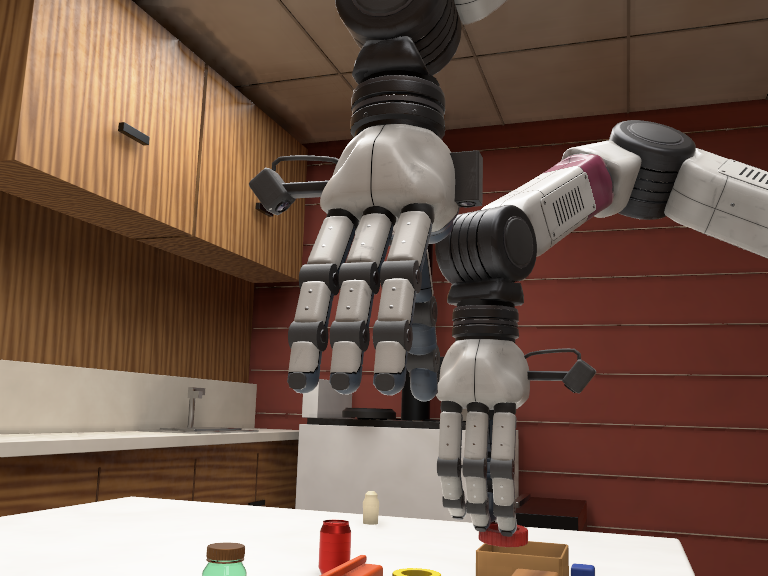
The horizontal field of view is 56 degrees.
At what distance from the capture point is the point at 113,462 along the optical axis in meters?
3.019

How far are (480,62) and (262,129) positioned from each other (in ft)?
4.552

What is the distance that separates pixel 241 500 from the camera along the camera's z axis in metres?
4.008

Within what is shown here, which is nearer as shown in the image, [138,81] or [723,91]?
[138,81]

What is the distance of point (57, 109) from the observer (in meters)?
2.837

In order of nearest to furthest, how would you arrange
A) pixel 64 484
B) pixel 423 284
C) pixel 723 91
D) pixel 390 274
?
pixel 390 274, pixel 423 284, pixel 64 484, pixel 723 91

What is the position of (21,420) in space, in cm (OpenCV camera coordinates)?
(-152.7, 55.8, 304.3)

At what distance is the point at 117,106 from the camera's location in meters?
3.177

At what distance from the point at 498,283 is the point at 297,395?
4.515 metres

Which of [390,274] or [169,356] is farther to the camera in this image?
[169,356]

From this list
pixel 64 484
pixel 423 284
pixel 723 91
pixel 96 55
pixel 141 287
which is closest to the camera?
pixel 423 284

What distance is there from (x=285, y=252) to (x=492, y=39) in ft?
6.133

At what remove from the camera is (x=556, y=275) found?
4.607 metres

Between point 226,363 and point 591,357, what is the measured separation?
2387mm

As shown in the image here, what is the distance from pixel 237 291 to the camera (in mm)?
5052

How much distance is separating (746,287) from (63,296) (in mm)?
3755

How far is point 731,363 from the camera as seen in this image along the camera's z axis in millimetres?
4203

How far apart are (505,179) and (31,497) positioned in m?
3.384

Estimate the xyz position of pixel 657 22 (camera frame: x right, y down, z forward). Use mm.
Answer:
(1358, -1318, 3586)

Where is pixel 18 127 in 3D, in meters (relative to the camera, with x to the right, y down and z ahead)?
(-1.342, -0.589, 2.651)

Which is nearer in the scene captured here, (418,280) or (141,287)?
(418,280)

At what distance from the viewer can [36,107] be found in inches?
107.67

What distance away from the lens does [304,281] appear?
0.385m
